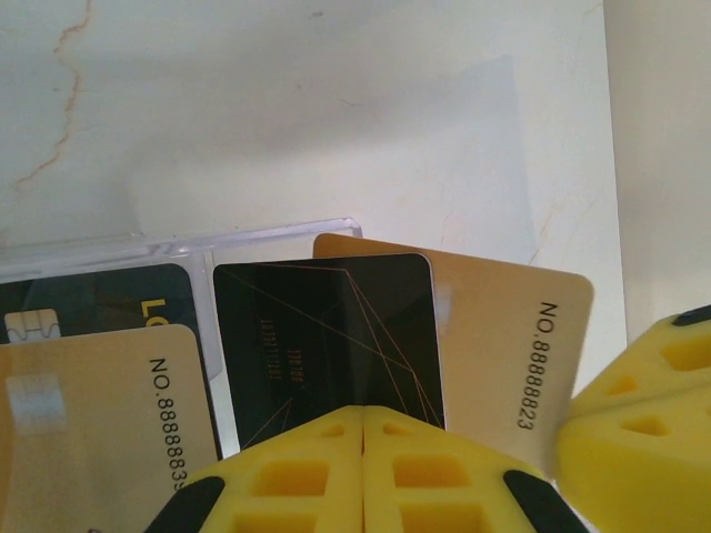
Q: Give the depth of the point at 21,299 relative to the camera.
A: 71 millimeters
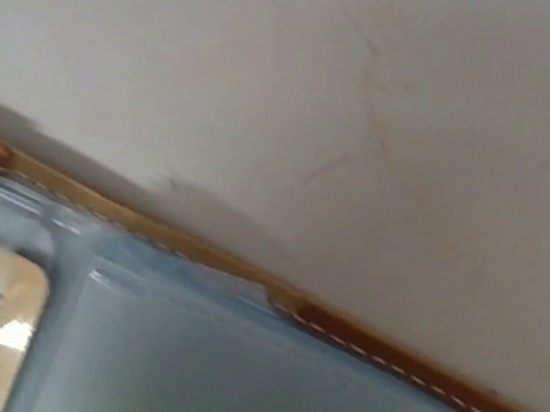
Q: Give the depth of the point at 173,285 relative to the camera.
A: 91 millimeters
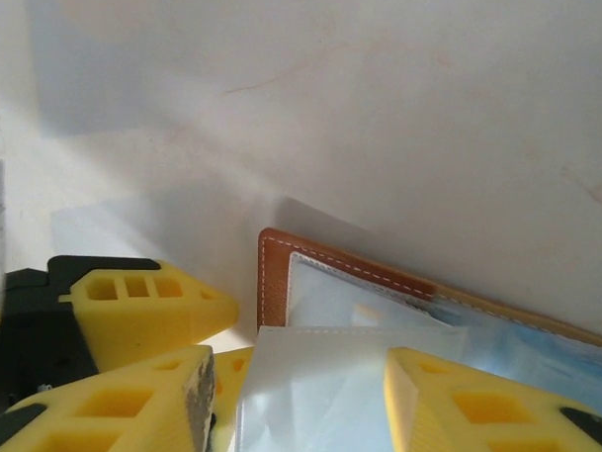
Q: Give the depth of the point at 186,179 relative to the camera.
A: 166 millimeters
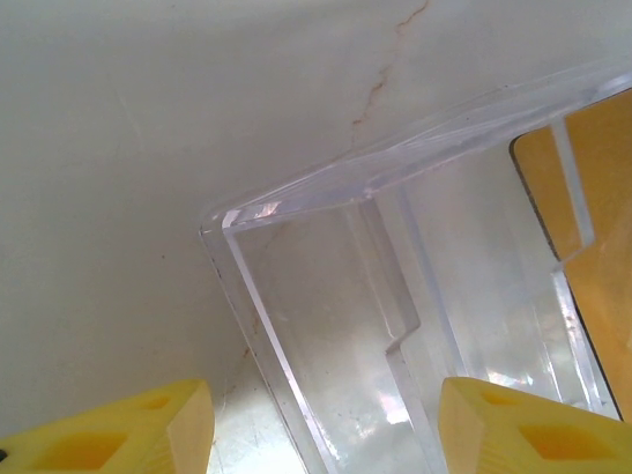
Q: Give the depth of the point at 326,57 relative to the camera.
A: 110 millimeters
